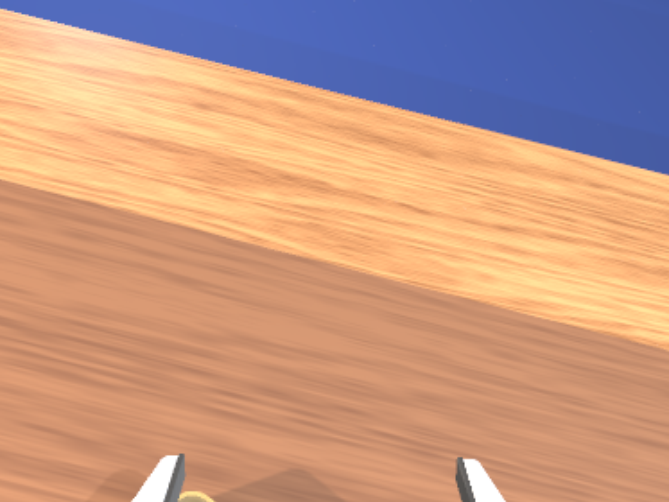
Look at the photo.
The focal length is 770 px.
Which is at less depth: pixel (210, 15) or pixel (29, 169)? Pixel (29, 169) is the nearer one.
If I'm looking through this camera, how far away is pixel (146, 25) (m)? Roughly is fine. Depth: 1.48 m.
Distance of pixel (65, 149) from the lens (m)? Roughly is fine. It's roughly 0.55 m from the lens.
